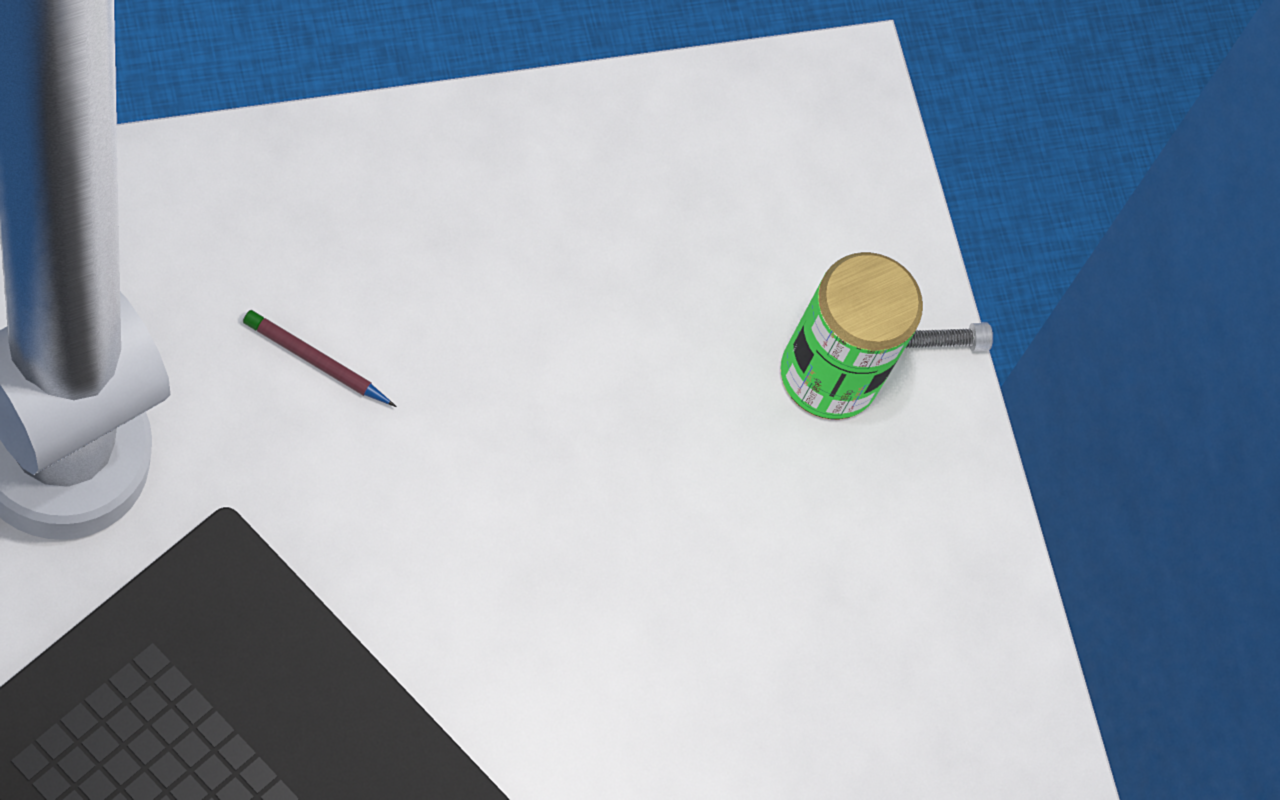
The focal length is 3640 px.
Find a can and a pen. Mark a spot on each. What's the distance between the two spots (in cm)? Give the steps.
Can: at (851, 335), depth ≈ 222.8 cm
Pen: at (314, 356), depth ≈ 228.3 cm
Difference in the image plane ≈ 33.3 cm
Depth difference = 228.3 − 222.8 = 5.5 cm
Total distance = √(difference in the image plane² + depth difference²) = √(33.3² + 5.5²) = 33.8 cm
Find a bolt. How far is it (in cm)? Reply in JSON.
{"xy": [955, 337], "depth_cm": 236.1}
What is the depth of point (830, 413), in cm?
232.4
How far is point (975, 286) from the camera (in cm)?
342.4
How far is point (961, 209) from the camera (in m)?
3.453
